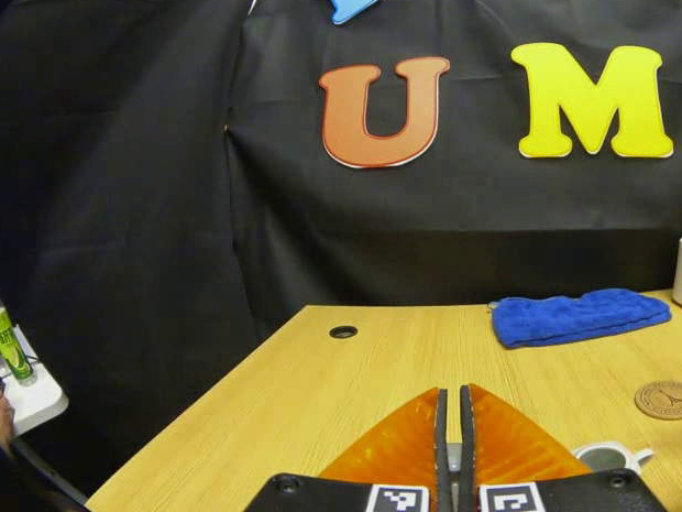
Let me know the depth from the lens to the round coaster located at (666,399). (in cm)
25.3 centimetres
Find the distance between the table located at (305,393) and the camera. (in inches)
18.0 inches
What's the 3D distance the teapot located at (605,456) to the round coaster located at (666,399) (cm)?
19.6 centimetres
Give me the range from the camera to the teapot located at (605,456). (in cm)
17.6 centimetres
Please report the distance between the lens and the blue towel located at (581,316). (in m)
0.492 metres
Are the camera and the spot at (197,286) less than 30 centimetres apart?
No
